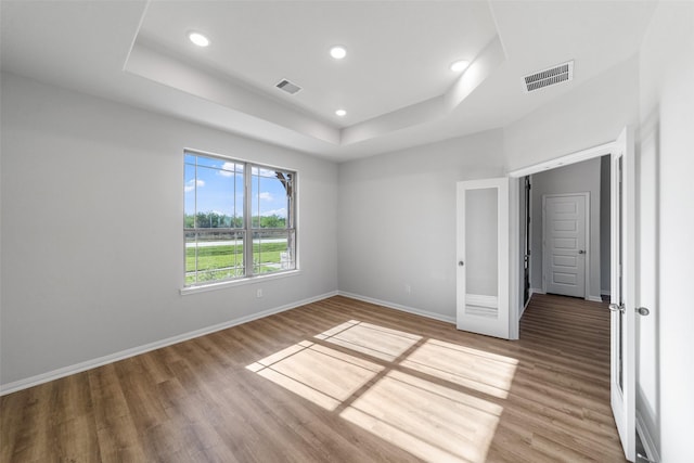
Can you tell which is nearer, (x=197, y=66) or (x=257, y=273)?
(x=197, y=66)

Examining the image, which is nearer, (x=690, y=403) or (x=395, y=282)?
(x=690, y=403)

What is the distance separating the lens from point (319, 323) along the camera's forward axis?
4023 mm

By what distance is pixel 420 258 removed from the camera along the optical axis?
4.46 metres

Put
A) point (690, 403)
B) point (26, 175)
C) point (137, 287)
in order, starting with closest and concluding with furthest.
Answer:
point (690, 403) → point (26, 175) → point (137, 287)

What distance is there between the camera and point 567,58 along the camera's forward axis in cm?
210

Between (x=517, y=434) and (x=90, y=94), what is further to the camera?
(x=90, y=94)

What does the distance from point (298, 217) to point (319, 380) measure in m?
2.93

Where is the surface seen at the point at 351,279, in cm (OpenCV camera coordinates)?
(10, 97, 543)

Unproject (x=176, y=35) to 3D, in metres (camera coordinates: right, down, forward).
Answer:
(-1.42, -1.63, 2.22)

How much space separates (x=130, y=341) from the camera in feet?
9.79

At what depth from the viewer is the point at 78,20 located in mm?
1750

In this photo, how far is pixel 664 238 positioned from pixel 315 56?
2.86 meters

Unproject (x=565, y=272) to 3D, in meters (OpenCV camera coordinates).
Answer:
(4.53, 0.85, 5.57)

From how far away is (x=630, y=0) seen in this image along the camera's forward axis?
1574 millimetres

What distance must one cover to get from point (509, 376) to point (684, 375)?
1.47 m

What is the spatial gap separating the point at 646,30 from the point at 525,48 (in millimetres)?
705

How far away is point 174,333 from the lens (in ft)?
10.9

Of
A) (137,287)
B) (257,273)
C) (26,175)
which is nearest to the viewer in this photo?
(26,175)

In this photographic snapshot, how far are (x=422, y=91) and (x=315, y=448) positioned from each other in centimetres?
356

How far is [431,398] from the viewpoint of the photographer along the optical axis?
2264mm

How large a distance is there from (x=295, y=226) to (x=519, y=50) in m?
3.87

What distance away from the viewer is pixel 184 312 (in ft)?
11.3
